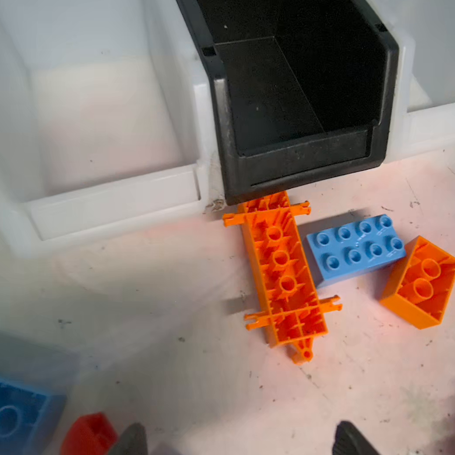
Prompt: If a grasp were aimed at the exact centre of this view, on which side of the black bin located at (301, 161) would the gripper close, left or right?
Response: left

Prompt: If the upside-down orange brick located at (420, 280) is the target, is a leftward correction in the camera view the wrong move?
Response: yes

Prompt: Should a hand pushing the studs-up blue brick located at (356, 248) toward the gripper rest on its left side, camera's view?
Response: no

